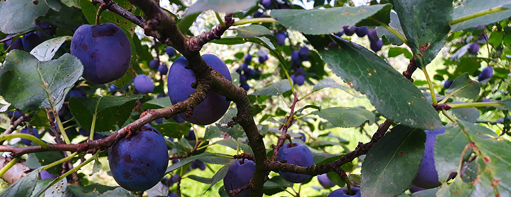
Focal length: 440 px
how wide the plum at pixel (x=186, y=89) is? Answer in cm. 3.9
How far apart, point to point, are the green leaf at pixel (x=378, y=83) and the plum at pixel (x=186, y=89)? Answer in cm. 11.1
Quick one: depth of the plum at pixel (x=186, y=89)? Answer in cm. 25.9
So how long's the green leaf at pixel (x=378, y=83)? Answer in cm. 7.7
Work out how far the green leaf at pixel (x=378, y=83) is from the camera's viewpoint. Answer in cm. 21.0
